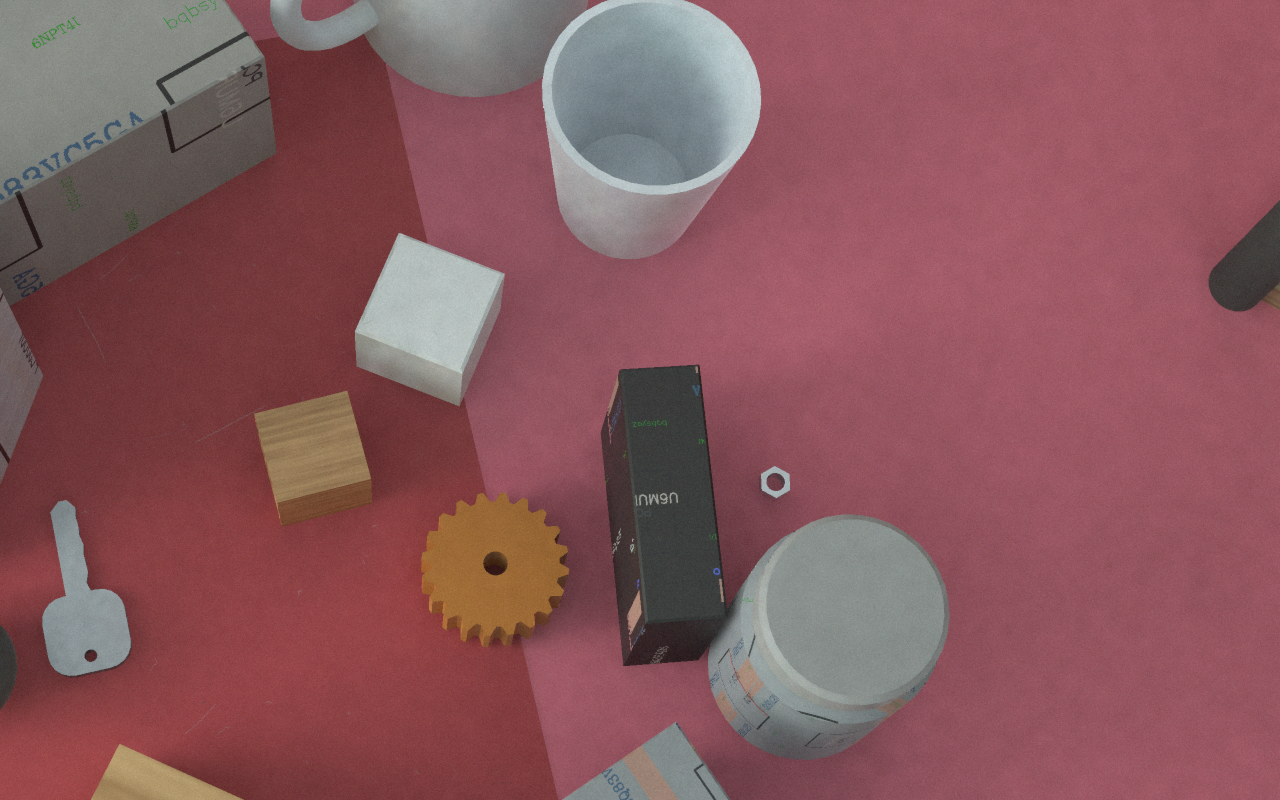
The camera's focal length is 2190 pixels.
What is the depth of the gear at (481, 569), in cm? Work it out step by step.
True span ~ 4.4 cm
Edge pixels: (425, 572), (564, 566)
Span in the image = sqrt((564 - 425)**2 + (572 - 566)**2) = 139 px
Distance from the camera = focal length * true span / span in the image = 2190 * 4.4 / 139 = 69.3 cm
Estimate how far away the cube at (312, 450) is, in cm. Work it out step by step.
True span ~ 3.9 cm
Edge pixels: (300, 402), (329, 514)
Span in the image = sqrt((329 - 300)**2 + (514 - 402)**2) = 116 px
Distance from the camera = focal length * true span / span in the image = 2190 * 3.9 / 116 = 73.6 cm
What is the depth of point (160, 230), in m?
0.742
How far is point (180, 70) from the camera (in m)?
0.679
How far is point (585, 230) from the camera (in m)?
0.739
